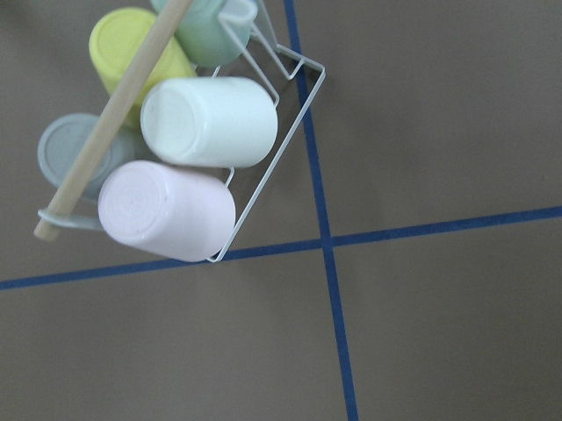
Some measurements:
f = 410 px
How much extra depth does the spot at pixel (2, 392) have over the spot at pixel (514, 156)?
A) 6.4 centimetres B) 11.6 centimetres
A
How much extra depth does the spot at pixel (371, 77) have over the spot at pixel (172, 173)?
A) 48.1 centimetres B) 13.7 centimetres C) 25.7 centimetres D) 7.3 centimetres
B
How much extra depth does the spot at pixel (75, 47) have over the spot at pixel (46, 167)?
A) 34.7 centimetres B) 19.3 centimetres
B
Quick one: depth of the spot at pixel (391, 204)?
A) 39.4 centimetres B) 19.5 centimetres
A
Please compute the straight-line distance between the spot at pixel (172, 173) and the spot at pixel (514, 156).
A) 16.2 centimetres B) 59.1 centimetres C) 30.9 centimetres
C
